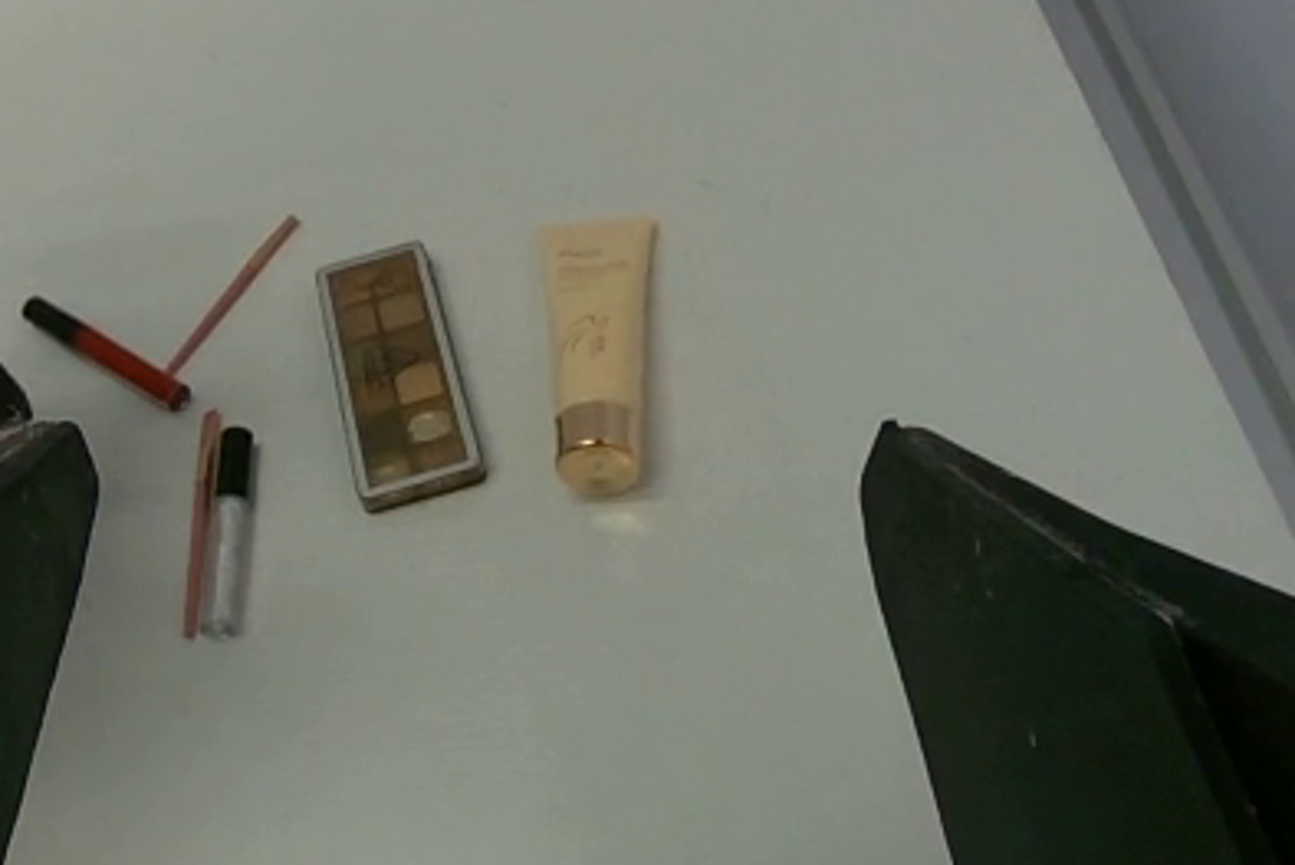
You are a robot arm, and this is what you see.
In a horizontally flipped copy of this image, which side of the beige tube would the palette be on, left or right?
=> right
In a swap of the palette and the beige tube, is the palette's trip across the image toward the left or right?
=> right
